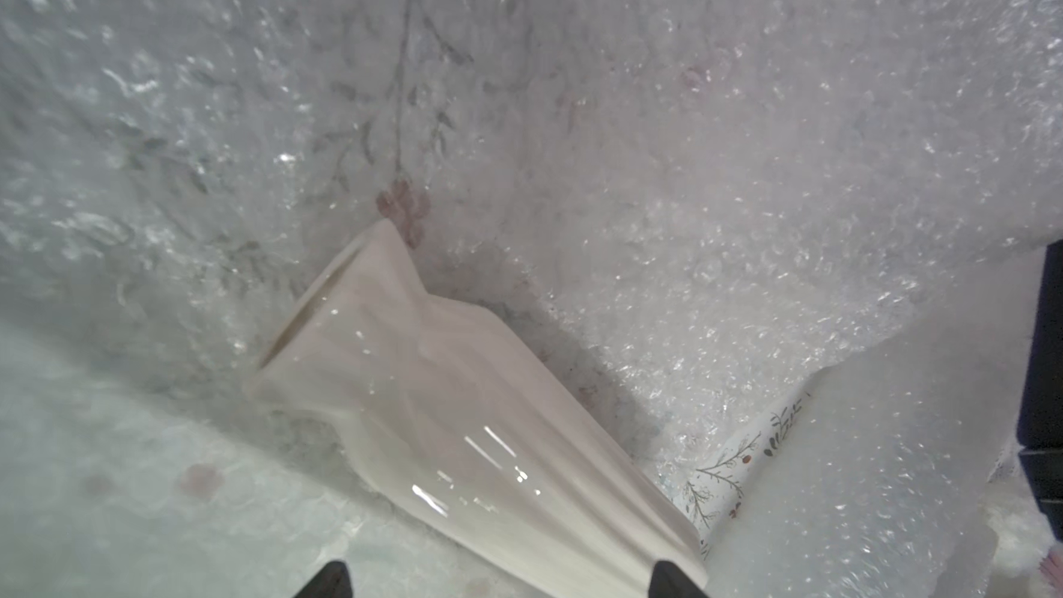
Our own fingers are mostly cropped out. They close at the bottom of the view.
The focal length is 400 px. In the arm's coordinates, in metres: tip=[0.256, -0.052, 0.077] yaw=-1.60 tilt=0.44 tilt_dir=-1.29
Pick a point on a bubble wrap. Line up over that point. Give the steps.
Bubble wrap: at (707, 187)
Going straight down, the gripper lands at: (432, 435)
Offset right in the image ~ 0.124 m
Offset up in the image ~ 0.085 m
Image right, in the arm's axes = (cos(yaw), sin(yaw)) = (cos(-1.60), sin(-1.60)) = (-0.029, -1.000)
Image up, in the arm's axes = (-sin(yaw), cos(yaw)) = (1.000, -0.029)
Move = offset right * image right + offset up * image up = 0.124 * (-0.029, -1.000) + 0.085 * (1.000, -0.029) = (0.081, -0.126) m
New position = tip + move = (0.256, -0.052) + (0.081, -0.126) = (0.337, -0.178) m
Length of the move = sqrt(0.081**2 + (-0.126)**2) = 0.150 m
Already lined up (within 0.02 m)? 0.150 >= 0.02, so no
